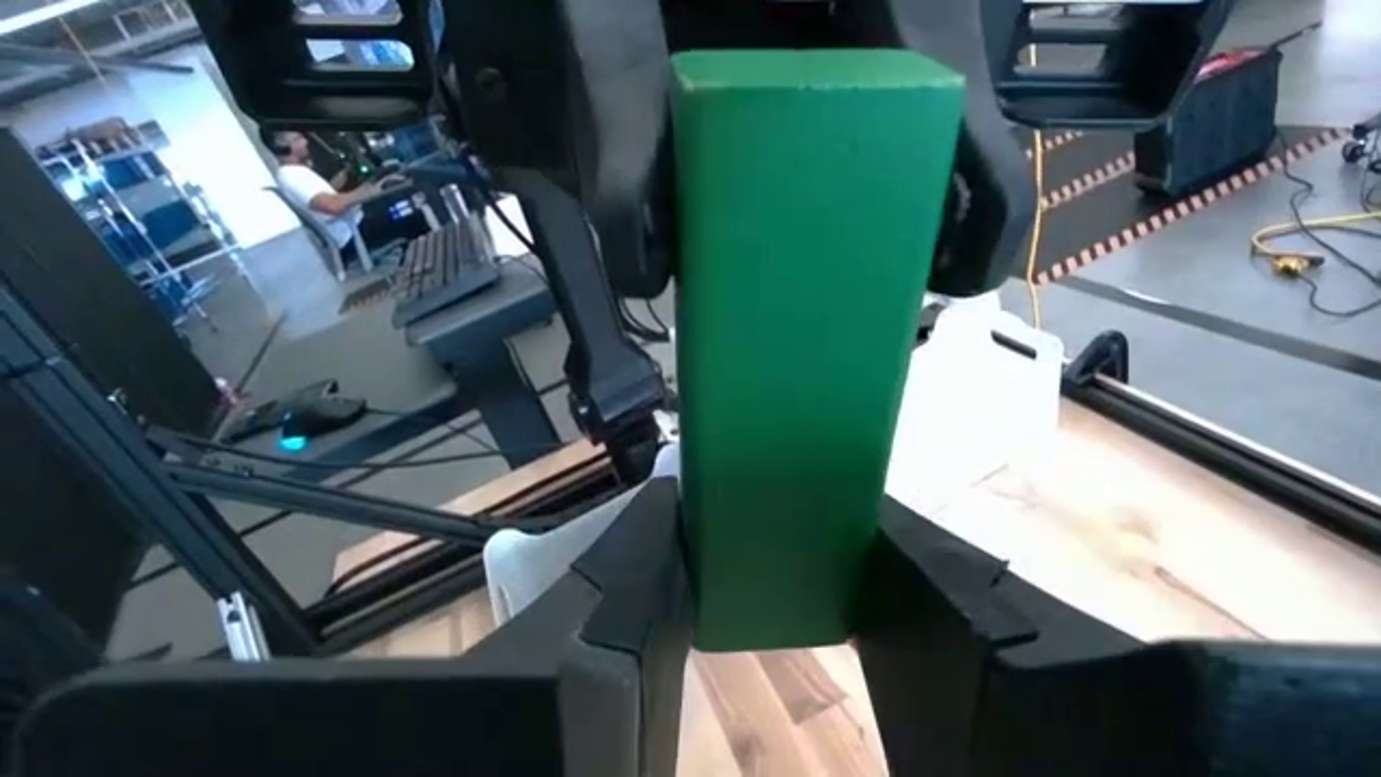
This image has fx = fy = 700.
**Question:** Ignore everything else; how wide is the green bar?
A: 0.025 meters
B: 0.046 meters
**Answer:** A

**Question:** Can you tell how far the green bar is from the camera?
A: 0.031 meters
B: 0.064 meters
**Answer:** B

